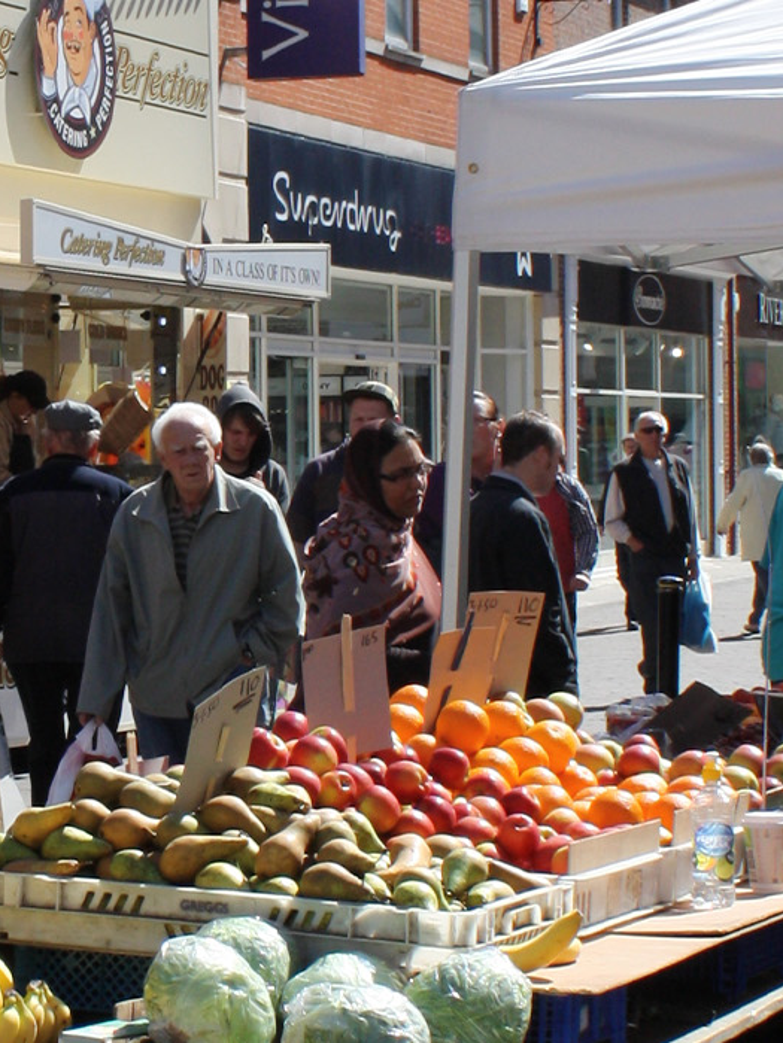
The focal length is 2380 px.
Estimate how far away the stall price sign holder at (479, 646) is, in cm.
567.6
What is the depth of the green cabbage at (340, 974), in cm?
351.6
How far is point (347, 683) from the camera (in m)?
4.953
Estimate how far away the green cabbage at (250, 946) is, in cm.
360.2
